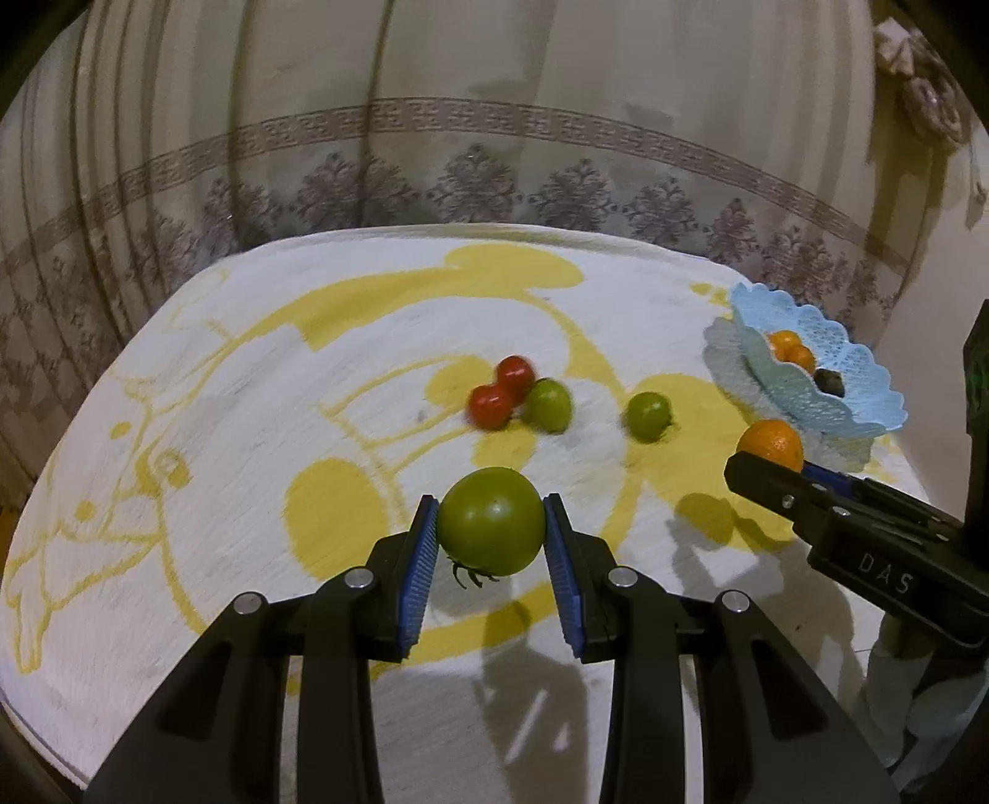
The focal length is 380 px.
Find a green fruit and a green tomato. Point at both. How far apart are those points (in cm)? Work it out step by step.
Green fruit: pixel (492, 517), depth ≈ 10.5 cm
Green tomato: pixel (647, 414), depth ≈ 22.0 cm
Offset across the image ≈ 10.0 cm
Depth offset = 22.0 - 10.5 = 11.5 cm
Total distance = sqrt(offset across the image^2 + depth offset^2) = sqrt(10.0^2 + 11.5^2) = 15.2 cm
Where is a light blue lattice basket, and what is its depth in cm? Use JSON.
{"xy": [808, 403], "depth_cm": 20.1}
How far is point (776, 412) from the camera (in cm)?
25.2
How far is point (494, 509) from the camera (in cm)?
10.6
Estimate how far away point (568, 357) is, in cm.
28.6
